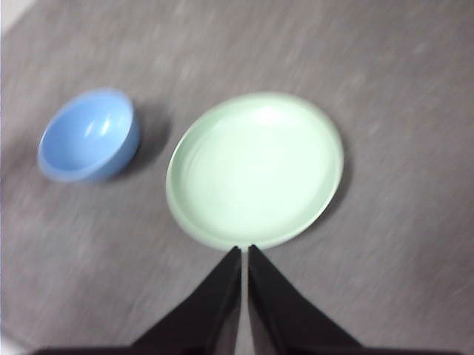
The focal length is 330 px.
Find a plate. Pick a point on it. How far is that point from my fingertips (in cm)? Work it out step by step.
Where the fingertips would meet: pixel (245, 256), depth ~ 12.3 cm
Plate: pixel (256, 168), depth ~ 39.6 cm
Ahead = object depth - fingertip depth = 39.6 - 12.3 = 27.3 cm
Right of the fingertips ~ 1.5 cm
Down from the fingertips ~ -3.9 cm
Distance = sqrt(ahead**2 + right**2 + down**2) = sqrt(27.3**2 + 1.5**2 + (-3.9)**2) = 27.6 cm
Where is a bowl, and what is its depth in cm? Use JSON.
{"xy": [89, 135], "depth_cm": 47.8}
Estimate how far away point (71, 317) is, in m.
0.37
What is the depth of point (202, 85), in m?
0.49
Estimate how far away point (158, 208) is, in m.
0.41
